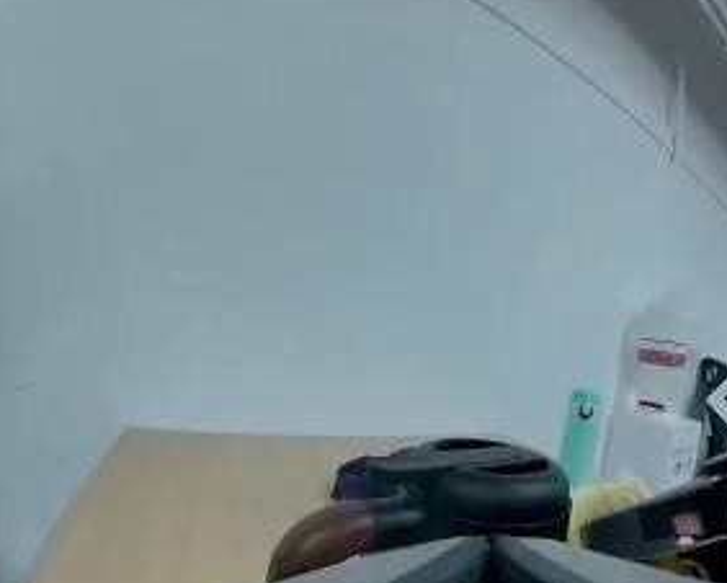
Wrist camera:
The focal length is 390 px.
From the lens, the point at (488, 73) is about 123 centimetres away.
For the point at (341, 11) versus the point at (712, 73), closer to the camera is the point at (341, 11).
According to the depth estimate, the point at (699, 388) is 169 centimetres from the camera.
